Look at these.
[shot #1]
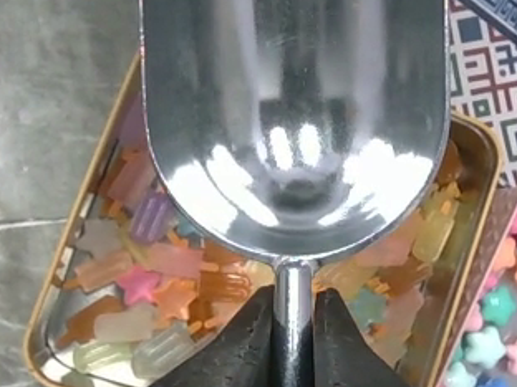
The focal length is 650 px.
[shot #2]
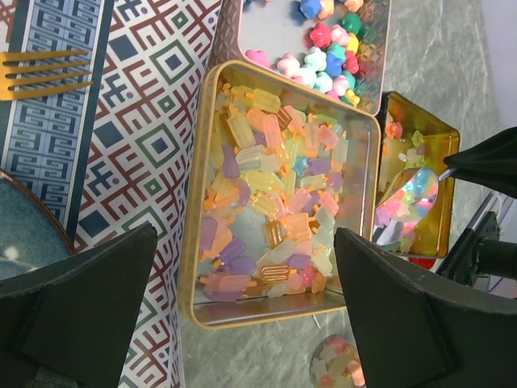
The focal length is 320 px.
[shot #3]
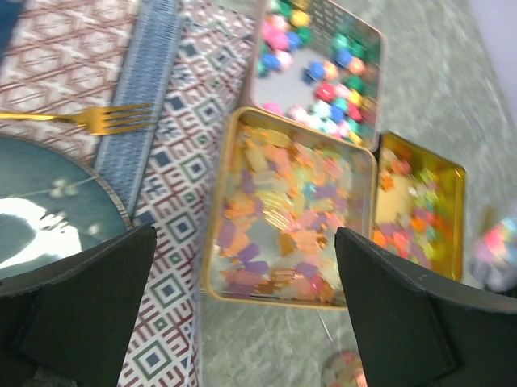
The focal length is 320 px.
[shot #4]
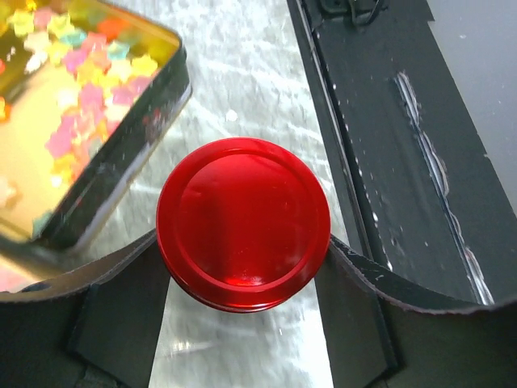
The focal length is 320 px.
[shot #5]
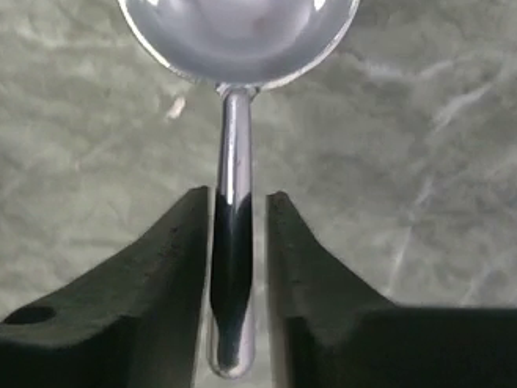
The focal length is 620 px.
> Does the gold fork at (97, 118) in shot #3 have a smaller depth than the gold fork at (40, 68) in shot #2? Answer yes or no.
no
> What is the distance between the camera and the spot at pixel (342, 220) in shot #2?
33.6 cm
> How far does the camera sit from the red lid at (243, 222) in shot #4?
11.2 cm
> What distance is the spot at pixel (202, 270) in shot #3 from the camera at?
27.6 cm
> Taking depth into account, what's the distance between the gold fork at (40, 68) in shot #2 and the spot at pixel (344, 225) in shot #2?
28.7 cm
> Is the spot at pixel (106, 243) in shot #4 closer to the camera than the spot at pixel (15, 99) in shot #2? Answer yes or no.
no
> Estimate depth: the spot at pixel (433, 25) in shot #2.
46.8 cm
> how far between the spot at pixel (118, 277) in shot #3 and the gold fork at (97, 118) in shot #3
23.0 cm
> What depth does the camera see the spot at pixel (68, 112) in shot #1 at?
34.6 cm
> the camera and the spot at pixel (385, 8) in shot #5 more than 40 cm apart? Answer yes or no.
no
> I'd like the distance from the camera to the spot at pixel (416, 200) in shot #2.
34.8 cm
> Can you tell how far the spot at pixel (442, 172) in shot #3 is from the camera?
47.7 cm
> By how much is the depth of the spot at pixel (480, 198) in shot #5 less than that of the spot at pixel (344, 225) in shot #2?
11.4 cm
